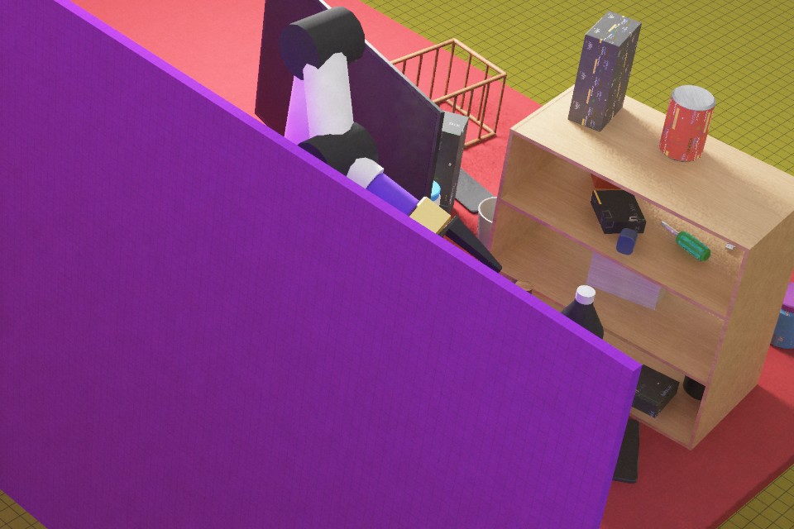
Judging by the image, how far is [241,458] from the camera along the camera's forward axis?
331.7cm

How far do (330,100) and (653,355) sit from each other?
2.350 feet

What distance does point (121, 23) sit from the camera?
4.227 meters

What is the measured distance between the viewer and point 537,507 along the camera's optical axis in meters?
2.844

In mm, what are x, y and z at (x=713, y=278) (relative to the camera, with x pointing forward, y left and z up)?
(3264, -527, -23)

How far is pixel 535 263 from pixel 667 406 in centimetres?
34.1

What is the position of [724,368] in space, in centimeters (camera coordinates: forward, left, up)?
(329.3, -55.1, -17.4)

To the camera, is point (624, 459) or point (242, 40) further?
point (242, 40)

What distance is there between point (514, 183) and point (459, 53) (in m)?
2.181

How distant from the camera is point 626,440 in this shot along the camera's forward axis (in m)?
3.345

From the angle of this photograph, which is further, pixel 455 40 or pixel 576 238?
pixel 455 40

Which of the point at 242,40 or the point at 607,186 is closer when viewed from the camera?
the point at 607,186

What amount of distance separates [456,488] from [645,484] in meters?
0.457

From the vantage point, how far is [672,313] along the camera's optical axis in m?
3.408

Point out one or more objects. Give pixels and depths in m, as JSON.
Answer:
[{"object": "can", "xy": [686, 123], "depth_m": 3.221}, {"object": "screwdriver", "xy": [689, 243], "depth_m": 3.299}]

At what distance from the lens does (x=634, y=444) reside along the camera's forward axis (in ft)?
10.955

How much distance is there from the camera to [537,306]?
105.78 inches

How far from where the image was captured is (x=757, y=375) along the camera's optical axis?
3.491 meters
